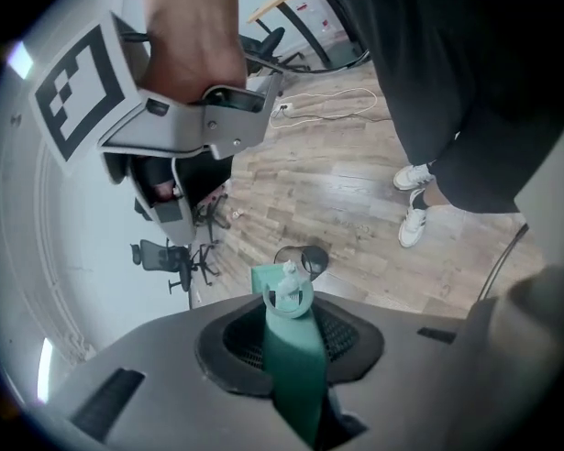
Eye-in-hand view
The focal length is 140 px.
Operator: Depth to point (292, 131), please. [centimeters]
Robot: Approximately 102.4 centimeters
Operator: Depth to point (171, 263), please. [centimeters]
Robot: Approximately 168.3 centimeters
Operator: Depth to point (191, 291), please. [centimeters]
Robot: Approximately 282.9 centimeters
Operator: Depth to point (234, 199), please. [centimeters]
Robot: Approximately 151.4 centimeters
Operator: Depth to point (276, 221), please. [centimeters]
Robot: Approximately 108.0 centimeters
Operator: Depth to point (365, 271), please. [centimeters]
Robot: Approximately 65.8 centimeters
